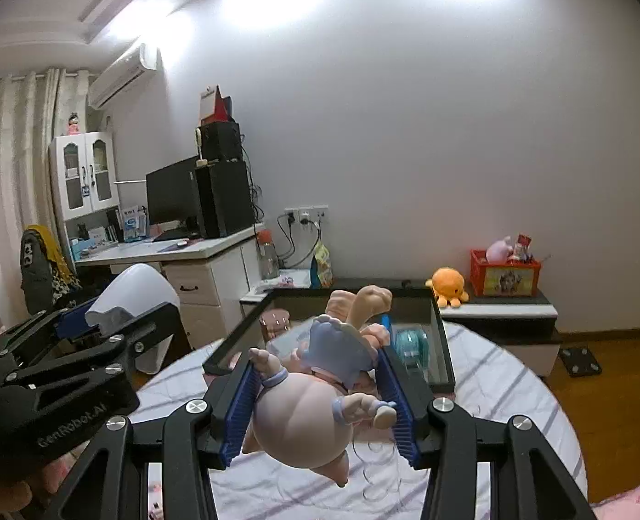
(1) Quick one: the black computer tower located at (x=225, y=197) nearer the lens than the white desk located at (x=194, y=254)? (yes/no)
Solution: No
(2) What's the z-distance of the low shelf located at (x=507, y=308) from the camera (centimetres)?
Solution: Maybe 97.8 cm.
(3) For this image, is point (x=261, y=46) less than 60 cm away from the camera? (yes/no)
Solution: No
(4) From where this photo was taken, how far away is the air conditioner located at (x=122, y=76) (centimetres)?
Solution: It's 144.9 cm away.
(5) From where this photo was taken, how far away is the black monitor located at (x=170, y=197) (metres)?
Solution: The depth is 1.539 m.
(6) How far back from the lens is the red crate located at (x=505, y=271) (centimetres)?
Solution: Approximately 104.6 cm.
